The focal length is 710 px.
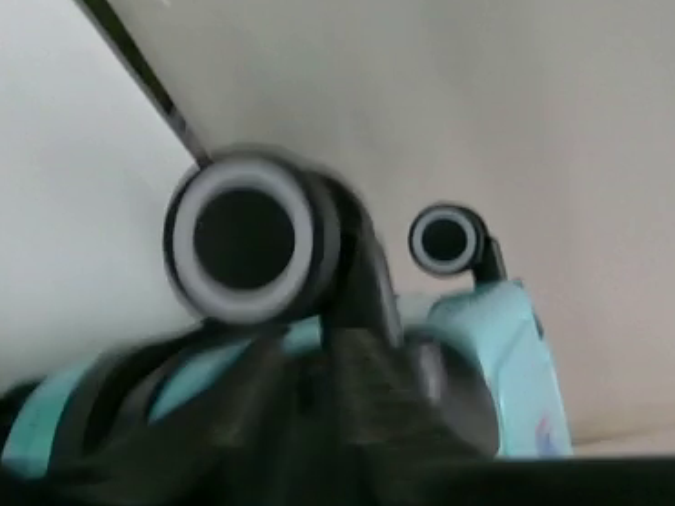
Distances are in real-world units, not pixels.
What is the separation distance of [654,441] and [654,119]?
53.4 centimetres

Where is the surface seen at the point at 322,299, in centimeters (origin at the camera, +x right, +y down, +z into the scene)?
(-0.4, 1.4, 21.0)

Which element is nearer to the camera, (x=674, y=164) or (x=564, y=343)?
(x=674, y=164)

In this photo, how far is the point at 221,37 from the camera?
1.699 ft

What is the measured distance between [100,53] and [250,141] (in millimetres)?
146

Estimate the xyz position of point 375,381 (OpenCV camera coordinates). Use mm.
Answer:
(6, 20, 109)

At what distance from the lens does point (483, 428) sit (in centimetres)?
22.3

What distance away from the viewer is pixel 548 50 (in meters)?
0.528

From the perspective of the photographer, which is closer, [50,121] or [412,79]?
[50,121]

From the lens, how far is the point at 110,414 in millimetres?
233

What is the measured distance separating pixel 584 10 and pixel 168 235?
1.323 ft

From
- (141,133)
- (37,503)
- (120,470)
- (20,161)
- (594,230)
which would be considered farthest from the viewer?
(594,230)

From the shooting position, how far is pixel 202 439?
86 mm

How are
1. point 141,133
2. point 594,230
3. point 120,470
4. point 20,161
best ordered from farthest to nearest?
point 594,230 > point 141,133 > point 20,161 > point 120,470

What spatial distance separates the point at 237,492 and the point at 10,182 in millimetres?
348

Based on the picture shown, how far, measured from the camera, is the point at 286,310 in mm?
206

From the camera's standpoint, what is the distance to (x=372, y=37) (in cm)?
52.0

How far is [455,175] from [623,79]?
6.10 inches

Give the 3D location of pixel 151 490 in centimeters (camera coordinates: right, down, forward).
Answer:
(-1.7, 2.2, 6.5)

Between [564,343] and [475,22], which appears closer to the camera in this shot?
[475,22]

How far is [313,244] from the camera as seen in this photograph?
0.204m

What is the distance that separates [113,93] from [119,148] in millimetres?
40

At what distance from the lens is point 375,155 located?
608mm
